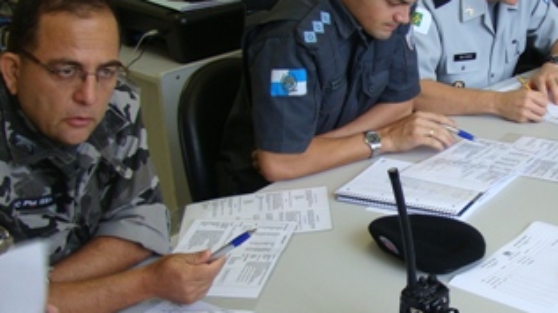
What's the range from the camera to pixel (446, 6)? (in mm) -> 2855 mm
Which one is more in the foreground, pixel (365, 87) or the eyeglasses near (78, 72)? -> the eyeglasses near (78, 72)
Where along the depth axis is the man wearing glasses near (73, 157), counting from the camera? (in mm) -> 2005 mm
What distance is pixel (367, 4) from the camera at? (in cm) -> 242.8 cm
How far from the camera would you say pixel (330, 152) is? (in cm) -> 236.6 cm
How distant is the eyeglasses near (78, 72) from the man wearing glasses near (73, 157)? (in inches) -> 5.3 in
